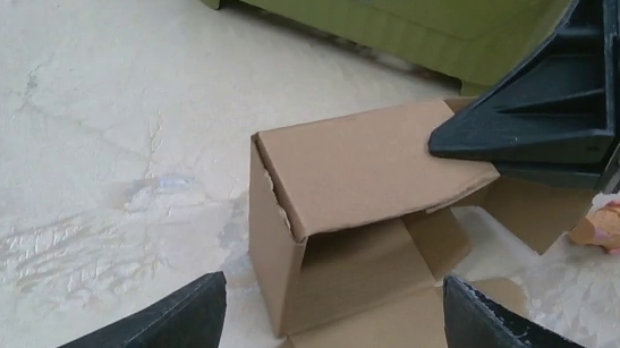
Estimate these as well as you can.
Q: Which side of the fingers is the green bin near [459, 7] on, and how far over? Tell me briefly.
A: Approximately 0.087 meters to the right.
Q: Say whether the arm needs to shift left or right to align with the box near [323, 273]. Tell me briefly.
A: Left, I think.
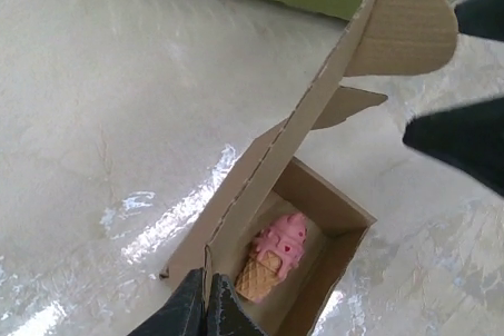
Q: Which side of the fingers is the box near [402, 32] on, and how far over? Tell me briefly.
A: Approximately 0.069 meters to the right.
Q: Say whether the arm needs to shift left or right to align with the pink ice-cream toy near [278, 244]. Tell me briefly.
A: Right, I think.
